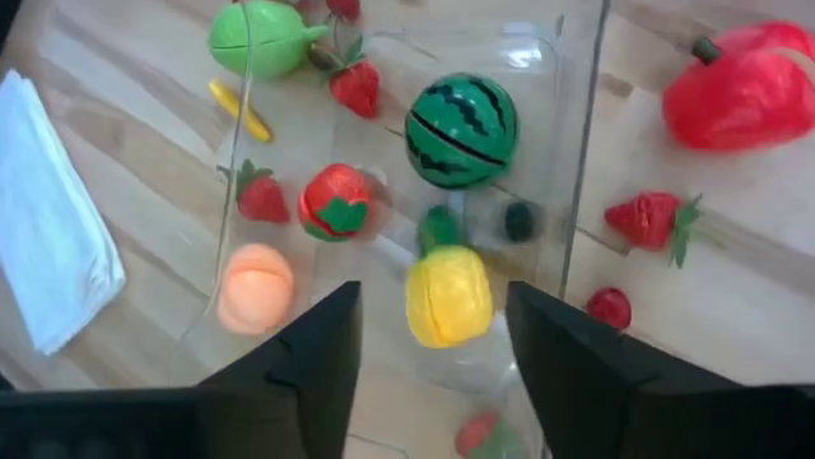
Q: Which of the tupperware and the red pepper is at the greater distance from the camera? Reply in plain English.
A: the tupperware
Q: 3 centimeters of clearance, enough for the yellow fruit?
A: No
Q: I'd like to know the width of the watermelon. In cm, please. Round it. Reply in plain English.
A: Around 6 centimeters across.
